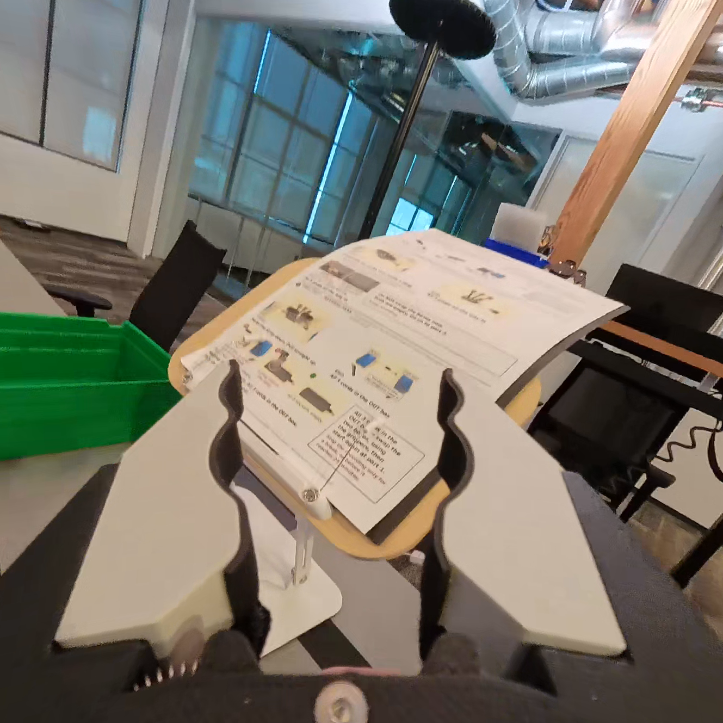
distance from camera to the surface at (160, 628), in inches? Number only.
2.2
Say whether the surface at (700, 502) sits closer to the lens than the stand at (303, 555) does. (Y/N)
N
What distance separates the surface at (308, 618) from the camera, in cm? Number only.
41.7
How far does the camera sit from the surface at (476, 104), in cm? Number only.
418.3
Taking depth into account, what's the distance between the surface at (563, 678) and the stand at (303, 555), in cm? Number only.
39.6
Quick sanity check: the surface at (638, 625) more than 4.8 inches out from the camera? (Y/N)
N
